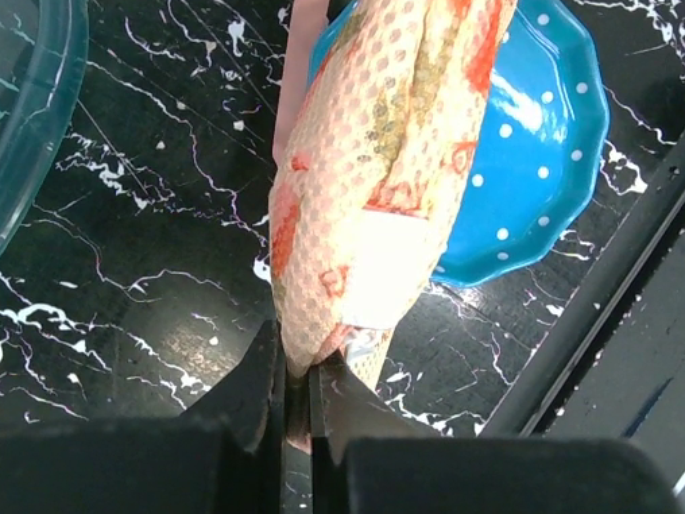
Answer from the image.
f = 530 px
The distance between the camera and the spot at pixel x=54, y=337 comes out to 31.3 cm.
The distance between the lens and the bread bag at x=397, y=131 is 9.6 cm.
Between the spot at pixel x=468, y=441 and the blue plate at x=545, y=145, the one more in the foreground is the spot at pixel x=468, y=441.
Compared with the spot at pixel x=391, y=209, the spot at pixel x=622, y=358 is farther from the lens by 29.2 cm.
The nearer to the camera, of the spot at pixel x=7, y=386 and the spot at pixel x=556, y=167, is the spot at pixel x=7, y=386.
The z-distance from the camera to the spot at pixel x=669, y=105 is 38.1 cm.
